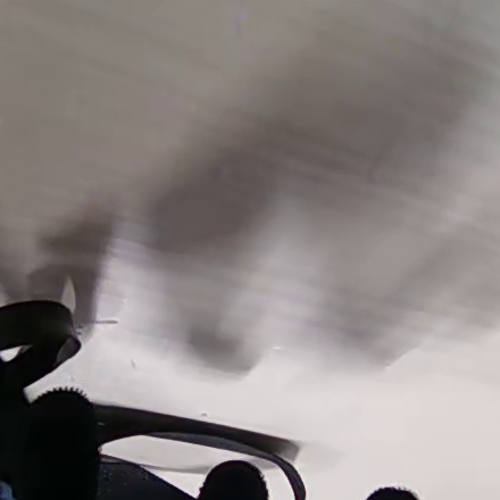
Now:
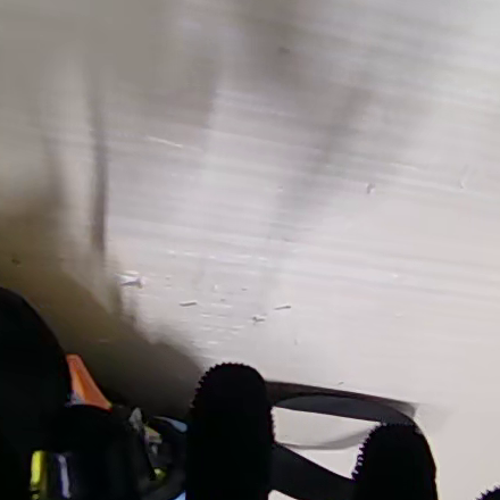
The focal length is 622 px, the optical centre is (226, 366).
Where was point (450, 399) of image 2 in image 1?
[345, 442]
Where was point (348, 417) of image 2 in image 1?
[221, 449]
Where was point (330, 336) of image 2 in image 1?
[183, 363]
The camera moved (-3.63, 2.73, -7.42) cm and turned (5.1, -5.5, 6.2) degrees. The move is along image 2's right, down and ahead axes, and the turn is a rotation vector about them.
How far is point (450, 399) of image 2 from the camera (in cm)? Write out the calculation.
Match in image 1: (345, 442)
Lens distortion: small
Without the rotation = (345, 442) rotated by (-5.1, 5.5, -6.2) degrees = (421, 484)
Parallax in y = 484 − 399 = 85 px
Pixels from centre = 484 − 366 = 118 px
Depth = (focal length × move down − pixels from centre × move ahead) ÷ parallax = (622 × 2.73 − 118 × (-7.42)) ÷ 85 = (1698.06 − (-875.56)) ÷ 85 = 2573.62 ÷ 85 = 30.3 cm
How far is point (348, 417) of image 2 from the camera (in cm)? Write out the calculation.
Match in image 1: (221, 449)
Lens distortion: small
Without the rotation = (221, 449) rotated by (-5.1, 5.5, -6.2) degrees = (293, 503)
Parallax in y = 503 − 417 = 86 px
Pixels from centre = 503 − 366 = 137 px
Depth = (focal length × move down − pixels from centre × move ahead) ÷ parallax = (622 × 2.73 − 137 × (-7.42)) ÷ 86 = (1698.06 − (-1016.54)) ÷ 86 = 2714.6 ÷ 86 = 31.6 cm
